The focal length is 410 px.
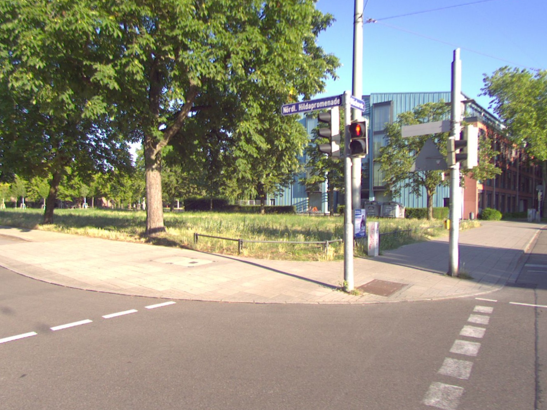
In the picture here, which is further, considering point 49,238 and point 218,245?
point 49,238

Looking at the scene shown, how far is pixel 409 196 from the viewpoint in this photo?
159ft

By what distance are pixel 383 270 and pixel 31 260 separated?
27.3 feet

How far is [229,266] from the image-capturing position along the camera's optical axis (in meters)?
8.71

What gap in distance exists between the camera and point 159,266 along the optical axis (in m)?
8.69

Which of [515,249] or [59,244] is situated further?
[515,249]

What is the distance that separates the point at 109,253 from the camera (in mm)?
10790

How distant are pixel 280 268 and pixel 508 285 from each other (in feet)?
14.5

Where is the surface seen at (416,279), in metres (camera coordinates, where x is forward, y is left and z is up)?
(8.32, -2.75, -1.42)

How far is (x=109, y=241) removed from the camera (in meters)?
13.6

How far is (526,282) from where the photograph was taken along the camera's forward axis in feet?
29.6

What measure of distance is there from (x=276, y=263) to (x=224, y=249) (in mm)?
2152

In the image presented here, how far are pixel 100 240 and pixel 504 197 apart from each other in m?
56.8

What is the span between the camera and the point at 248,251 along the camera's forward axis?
1042 centimetres

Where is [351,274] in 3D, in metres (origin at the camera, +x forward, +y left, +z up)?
(8.48, -1.56, -1.37)

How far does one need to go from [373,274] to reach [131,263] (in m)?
5.31

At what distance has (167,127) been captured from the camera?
14.7 metres

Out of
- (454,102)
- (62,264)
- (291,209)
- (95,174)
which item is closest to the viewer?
(62,264)

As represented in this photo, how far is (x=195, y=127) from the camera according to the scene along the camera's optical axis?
1349 cm

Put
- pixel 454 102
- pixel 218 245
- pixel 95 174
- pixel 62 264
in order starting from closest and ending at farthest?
1. pixel 62 264
2. pixel 454 102
3. pixel 218 245
4. pixel 95 174

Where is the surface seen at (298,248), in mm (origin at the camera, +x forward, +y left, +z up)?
(11254, -658, -1139)

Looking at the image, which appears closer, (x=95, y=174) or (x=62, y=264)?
(x=62, y=264)

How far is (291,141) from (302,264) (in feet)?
13.7
